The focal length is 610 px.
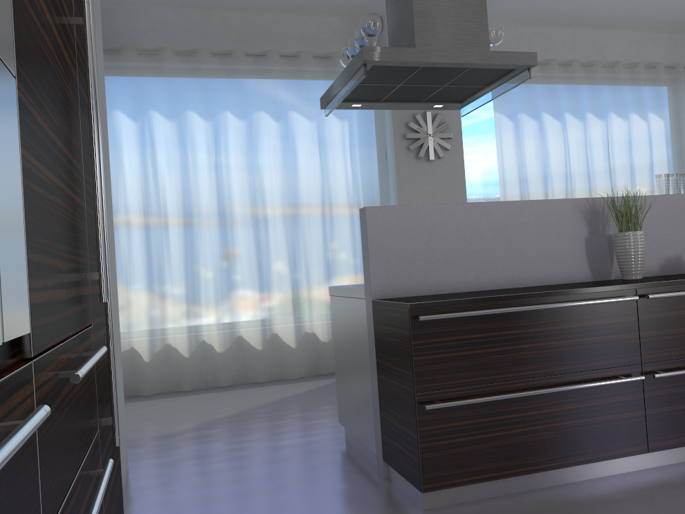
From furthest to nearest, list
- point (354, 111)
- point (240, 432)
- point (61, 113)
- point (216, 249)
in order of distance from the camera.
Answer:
point (354, 111)
point (216, 249)
point (240, 432)
point (61, 113)

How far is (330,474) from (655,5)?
5931 millimetres

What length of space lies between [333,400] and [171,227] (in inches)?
85.3

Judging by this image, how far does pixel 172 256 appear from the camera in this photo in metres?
5.53

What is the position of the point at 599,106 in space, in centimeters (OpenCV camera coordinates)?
(284, -166, 678)

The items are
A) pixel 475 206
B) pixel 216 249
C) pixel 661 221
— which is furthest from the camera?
pixel 216 249

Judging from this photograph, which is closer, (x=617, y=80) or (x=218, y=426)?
(x=218, y=426)

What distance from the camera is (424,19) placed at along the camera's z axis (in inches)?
123

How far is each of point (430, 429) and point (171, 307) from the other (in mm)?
3592

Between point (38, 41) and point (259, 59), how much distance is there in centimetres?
484

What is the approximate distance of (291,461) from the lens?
3.29 metres

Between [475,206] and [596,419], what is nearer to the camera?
[596,419]

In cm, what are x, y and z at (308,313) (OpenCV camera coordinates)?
(-33, 54, 586)

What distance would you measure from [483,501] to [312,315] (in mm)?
3457

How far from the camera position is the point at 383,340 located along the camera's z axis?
9.17 feet

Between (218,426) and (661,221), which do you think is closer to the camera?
(661,221)

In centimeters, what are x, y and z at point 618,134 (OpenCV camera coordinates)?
(309, -137, 688)

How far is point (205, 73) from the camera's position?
18.5 feet

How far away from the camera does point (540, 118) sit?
261 inches

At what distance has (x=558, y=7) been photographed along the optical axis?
6225 mm

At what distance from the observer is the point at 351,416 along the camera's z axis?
339cm

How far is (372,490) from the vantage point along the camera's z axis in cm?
278

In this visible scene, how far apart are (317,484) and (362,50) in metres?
2.12
